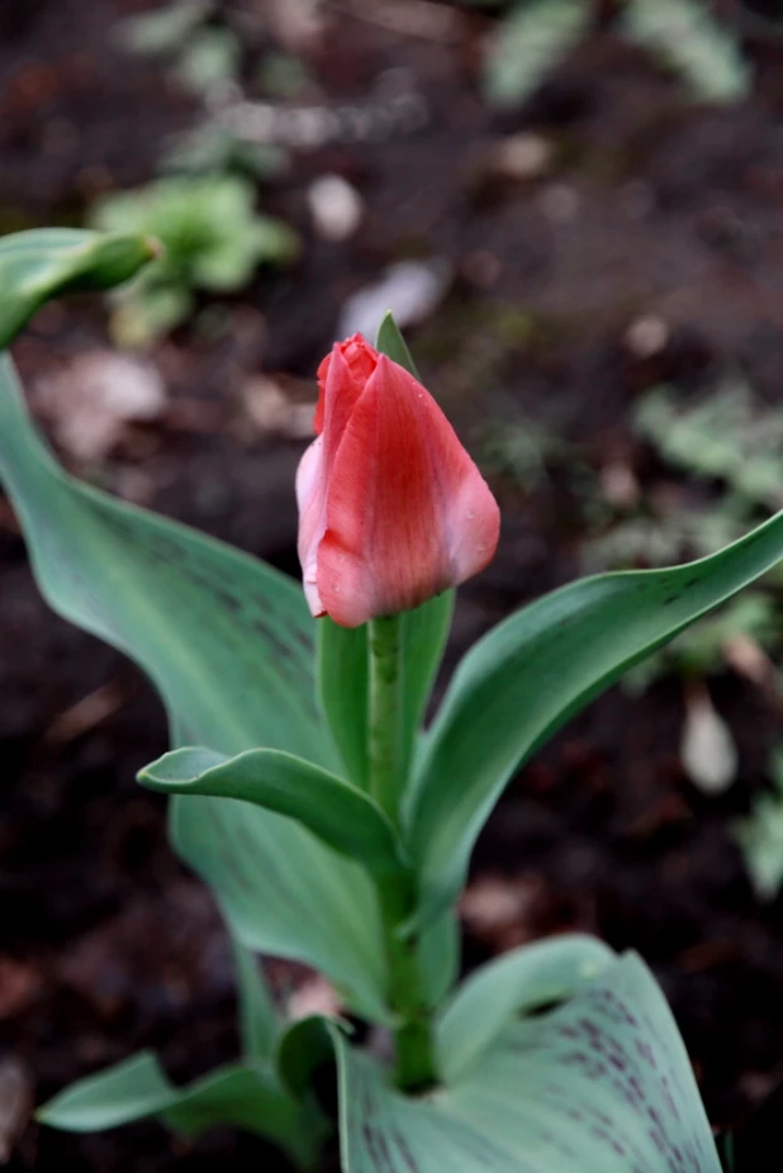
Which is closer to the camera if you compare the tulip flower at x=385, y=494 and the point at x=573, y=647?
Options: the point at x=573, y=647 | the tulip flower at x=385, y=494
the tulip flower at x=385, y=494
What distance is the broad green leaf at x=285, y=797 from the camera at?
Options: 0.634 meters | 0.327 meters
0.327 meters
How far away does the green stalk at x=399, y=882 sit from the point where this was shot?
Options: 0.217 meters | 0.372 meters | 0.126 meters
0.372 meters
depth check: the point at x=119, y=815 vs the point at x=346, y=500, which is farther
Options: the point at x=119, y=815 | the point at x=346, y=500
the point at x=119, y=815
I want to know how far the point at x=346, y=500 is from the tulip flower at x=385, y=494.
0.007 meters
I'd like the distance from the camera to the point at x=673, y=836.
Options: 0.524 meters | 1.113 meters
0.524 meters
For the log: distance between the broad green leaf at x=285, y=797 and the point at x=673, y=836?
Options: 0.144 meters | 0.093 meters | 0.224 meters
0.224 meters
